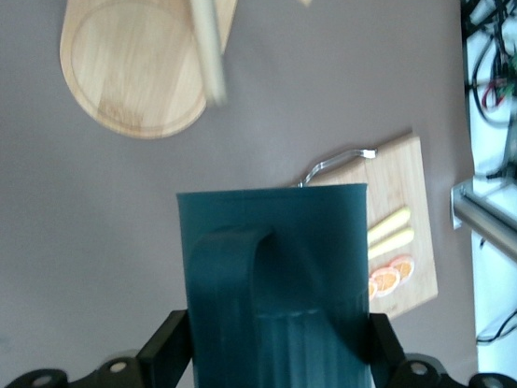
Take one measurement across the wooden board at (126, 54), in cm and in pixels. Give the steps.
True size ~ 12.1 cm
Edge pixels: (62, 65), (195, 44)
Size in pixels = sqrt((195 - 62)**2 + (65 - 44)**2) = 135 px
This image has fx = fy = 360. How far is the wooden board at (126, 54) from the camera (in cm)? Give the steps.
Depth = focal length * true size / size in pixels = 360 * 12.1 / 135 = 32.3 cm
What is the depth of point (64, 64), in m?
0.328
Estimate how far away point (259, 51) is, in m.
0.385
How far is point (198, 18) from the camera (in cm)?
34.2
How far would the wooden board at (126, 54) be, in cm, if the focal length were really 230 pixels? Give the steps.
Depth = focal length * true size / size in pixels = 230 * 12.1 / 135 = 20.6 cm
